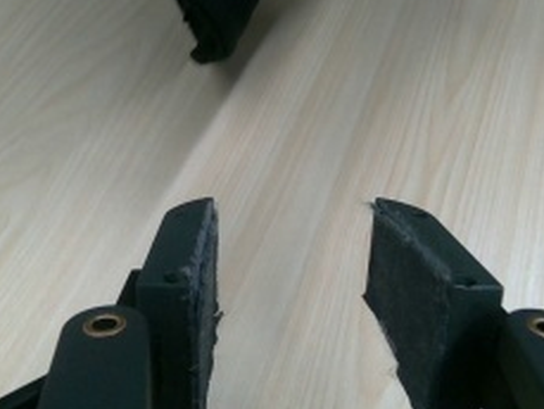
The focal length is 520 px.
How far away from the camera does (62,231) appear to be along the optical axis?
21.0 centimetres

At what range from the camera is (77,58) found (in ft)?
0.905

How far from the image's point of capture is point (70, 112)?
0.251m

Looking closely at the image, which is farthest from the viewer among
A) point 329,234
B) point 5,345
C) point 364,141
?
point 364,141

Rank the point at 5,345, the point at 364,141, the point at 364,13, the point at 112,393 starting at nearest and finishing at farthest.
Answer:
the point at 112,393 < the point at 5,345 < the point at 364,141 < the point at 364,13

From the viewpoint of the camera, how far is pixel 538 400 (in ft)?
0.201

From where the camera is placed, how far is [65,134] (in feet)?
0.796

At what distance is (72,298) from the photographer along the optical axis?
193 mm

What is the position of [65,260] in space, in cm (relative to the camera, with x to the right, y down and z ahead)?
(-8.3, 2.2, 20.2)

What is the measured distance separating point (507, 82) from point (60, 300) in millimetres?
237

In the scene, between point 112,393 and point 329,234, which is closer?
point 112,393

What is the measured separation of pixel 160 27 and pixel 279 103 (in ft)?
0.302

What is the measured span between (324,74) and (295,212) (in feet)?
0.295

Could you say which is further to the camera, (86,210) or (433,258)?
(86,210)

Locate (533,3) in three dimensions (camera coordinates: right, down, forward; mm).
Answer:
(154, -119, 311)

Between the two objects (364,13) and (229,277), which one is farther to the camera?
(364,13)

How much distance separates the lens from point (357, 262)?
0.671 ft

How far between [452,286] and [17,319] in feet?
0.549

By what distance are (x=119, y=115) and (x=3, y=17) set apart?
0.117m

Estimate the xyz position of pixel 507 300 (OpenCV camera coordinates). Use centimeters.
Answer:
(8.8, 3.6, 19.7)

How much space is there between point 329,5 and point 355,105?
8.5cm

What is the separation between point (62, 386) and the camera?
0.057 m

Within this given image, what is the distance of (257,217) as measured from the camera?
21.6cm
